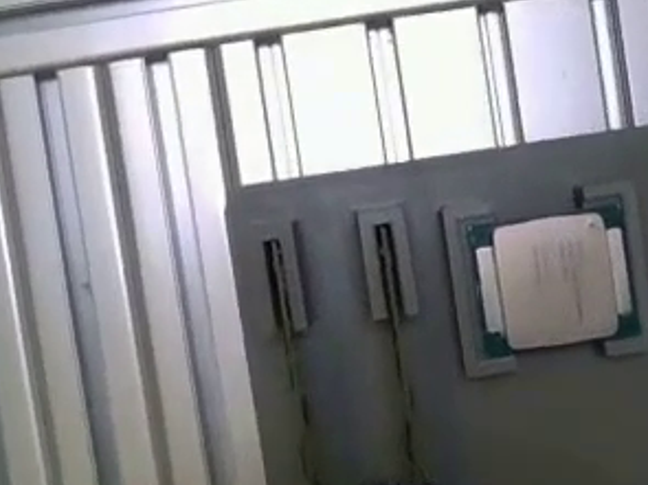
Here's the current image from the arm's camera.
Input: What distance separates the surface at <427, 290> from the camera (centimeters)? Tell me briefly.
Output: From the lens, the surface at <427, 290> is about 29.8 centimeters away.
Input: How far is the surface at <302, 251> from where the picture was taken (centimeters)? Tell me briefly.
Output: Seen from the camera, the surface at <302, 251> lies at a depth of 29.9 centimeters.
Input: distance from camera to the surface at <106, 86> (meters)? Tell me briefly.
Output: Along the camera's viewing axis, the surface at <106, 86> is 0.310 meters out.
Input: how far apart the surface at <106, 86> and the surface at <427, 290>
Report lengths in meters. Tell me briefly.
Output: The distance of the surface at <106, 86> from the surface at <427, 290> is about 0.135 meters.
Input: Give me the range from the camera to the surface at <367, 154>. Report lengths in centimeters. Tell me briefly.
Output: The surface at <367, 154> lies at roughly 30.6 centimeters from the camera.
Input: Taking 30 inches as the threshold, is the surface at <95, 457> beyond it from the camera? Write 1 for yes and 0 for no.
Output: 0
